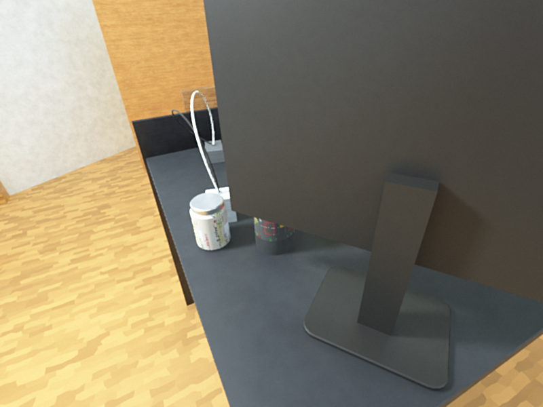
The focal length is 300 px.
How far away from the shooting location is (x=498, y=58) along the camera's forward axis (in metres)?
0.267

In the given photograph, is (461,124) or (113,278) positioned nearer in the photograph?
(461,124)

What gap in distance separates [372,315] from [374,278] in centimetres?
8.1

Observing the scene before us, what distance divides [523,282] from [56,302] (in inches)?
78.69

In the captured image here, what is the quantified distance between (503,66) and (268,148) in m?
0.275

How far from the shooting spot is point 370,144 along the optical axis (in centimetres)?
36.1

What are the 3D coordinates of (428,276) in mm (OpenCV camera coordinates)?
(311, 144, 588)

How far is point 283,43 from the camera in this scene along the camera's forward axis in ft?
1.146

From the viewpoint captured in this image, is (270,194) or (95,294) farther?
(95,294)

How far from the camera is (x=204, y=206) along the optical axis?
2.039ft

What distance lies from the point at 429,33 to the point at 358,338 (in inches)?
16.63

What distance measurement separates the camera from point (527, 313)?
1.679 feet

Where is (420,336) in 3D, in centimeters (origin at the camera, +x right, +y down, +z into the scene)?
(23.7, 21.1, 47.3)

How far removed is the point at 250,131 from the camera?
436 mm

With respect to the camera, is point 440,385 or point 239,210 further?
point 239,210

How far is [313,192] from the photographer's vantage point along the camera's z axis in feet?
1.435

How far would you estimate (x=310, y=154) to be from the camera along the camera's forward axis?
0.408 m
